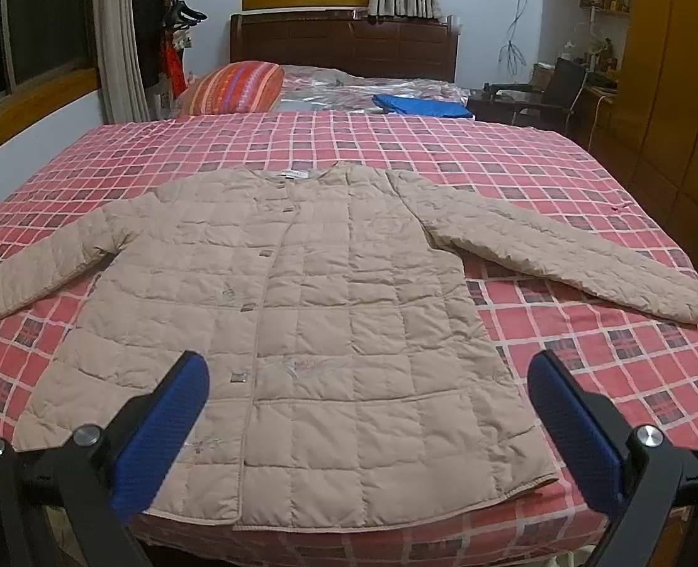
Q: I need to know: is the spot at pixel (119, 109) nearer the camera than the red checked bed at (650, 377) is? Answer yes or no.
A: No.
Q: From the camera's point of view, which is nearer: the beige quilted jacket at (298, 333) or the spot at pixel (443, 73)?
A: beige quilted jacket at (298, 333)
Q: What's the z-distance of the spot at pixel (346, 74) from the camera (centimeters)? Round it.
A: 266
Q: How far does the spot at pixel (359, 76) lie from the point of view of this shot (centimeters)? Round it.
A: 284
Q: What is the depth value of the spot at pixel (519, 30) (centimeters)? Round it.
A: 252
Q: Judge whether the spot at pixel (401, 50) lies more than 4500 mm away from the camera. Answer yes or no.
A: No.
